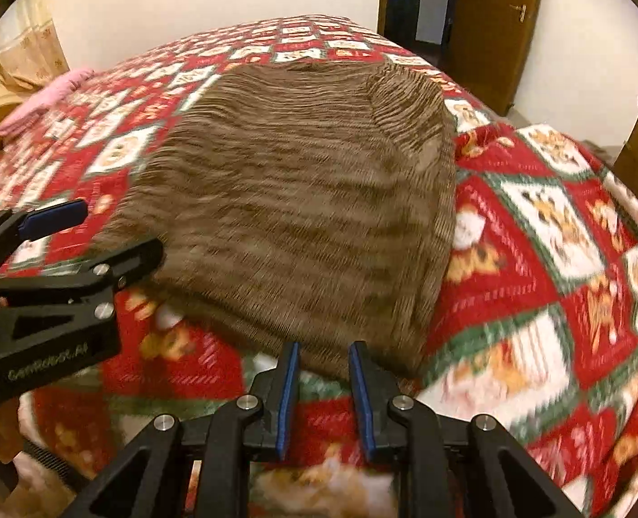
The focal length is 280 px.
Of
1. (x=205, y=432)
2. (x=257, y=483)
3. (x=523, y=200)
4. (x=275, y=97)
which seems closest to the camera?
(x=205, y=432)

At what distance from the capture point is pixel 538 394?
0.231 feet

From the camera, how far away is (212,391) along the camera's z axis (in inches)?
4.74

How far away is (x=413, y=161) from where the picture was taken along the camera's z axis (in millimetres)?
136

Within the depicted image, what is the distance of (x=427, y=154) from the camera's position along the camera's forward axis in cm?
13.9

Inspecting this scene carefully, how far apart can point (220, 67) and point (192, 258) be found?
435mm

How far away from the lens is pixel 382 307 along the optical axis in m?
0.12

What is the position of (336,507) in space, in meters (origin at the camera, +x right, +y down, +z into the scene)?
(0.007, 0.107, 0.083)

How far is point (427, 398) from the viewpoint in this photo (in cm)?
8.8

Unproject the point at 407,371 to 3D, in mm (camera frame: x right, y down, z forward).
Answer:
(37, 47, 105)

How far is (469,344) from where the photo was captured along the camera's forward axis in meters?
0.09

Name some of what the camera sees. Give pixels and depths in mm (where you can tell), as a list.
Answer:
- pink cloth [49, 94]
- brown striped knit garment [301, 202]: 139 mm

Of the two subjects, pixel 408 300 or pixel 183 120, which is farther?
pixel 183 120

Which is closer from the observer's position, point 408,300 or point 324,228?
point 408,300

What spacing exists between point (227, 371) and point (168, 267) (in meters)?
0.06

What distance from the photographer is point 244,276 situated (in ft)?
0.42

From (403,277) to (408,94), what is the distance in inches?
5.96

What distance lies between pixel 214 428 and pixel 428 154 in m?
0.16
